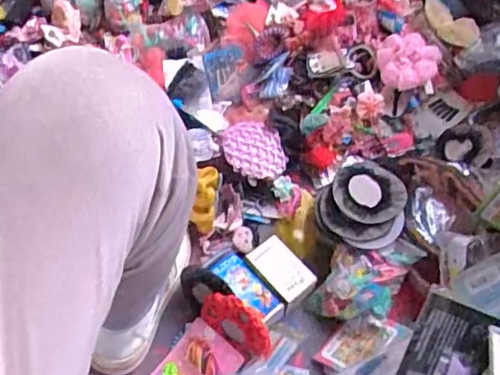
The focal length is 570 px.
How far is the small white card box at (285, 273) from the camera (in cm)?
71.9
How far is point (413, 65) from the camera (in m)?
0.84
